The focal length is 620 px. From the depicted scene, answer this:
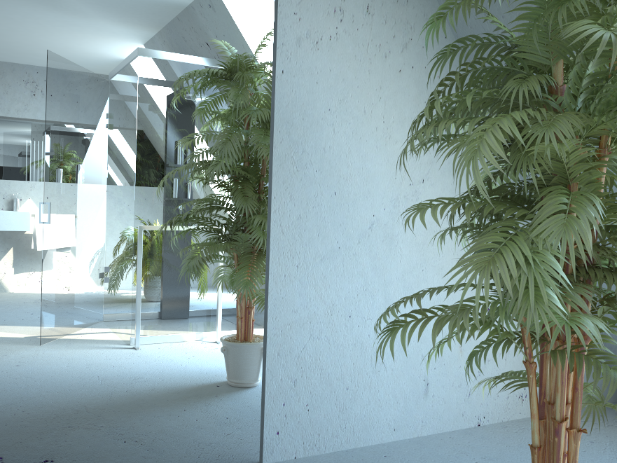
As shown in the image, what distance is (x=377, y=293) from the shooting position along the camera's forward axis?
105 inches

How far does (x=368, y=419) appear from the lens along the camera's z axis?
8.80 feet

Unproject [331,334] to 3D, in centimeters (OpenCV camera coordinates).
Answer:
(10, 43, 257)

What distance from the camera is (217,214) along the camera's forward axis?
7.63 ft

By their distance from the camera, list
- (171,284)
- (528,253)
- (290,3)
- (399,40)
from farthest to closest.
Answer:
(399,40)
(290,3)
(171,284)
(528,253)

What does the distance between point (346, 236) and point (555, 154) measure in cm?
120

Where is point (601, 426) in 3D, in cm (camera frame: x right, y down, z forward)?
(143, 95, 307)

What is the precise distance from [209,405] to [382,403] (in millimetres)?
790

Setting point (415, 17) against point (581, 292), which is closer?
point (581, 292)

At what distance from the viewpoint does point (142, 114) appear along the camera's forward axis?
2.17 meters

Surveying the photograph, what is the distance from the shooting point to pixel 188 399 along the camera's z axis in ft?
7.56

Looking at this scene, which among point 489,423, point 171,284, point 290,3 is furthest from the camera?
point 489,423

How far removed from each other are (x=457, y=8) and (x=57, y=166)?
4.47 ft

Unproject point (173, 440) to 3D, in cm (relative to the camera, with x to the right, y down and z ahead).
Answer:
(-50, 77, 228)

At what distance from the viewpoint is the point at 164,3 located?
2193 millimetres

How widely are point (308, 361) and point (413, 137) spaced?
1.16 m

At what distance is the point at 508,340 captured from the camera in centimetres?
171

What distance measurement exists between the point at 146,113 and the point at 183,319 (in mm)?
756

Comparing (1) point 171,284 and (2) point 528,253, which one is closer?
(2) point 528,253

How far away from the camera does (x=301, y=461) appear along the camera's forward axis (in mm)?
2487

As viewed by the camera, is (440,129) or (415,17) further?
(415,17)

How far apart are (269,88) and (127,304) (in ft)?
3.20

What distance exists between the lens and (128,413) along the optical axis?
7.21ft
